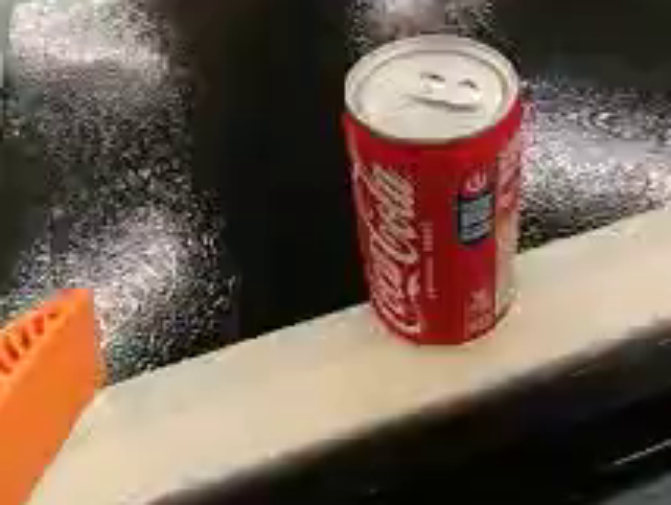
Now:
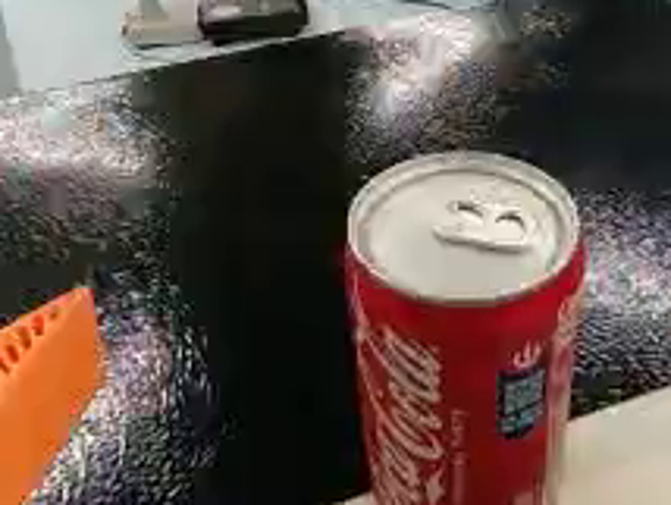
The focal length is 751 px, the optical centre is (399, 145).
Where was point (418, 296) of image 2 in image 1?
[396, 139]
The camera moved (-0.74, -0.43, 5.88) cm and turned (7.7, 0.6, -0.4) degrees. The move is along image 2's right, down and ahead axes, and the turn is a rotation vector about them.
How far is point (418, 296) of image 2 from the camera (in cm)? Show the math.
Same point in image 1: (396, 139)
Lens distortion: small
Corrected for the turn = (396, 139) rotated by (-7.7, -0.6, 0.4) degrees = (388, 240)
Parallax in y = 240 − 296 = -56 px
Pixels from centre = 240 − 145 = 95 px
Depth = (focal length × move down − pixels from centre × move ahead) ÷ parallax = (751 × (-0.43) − 95 × 5.88) ÷ (-56) = (-322.93 − 558.6) ÷ (-56) = -881.53 ÷ (-56) = 15.7 cm
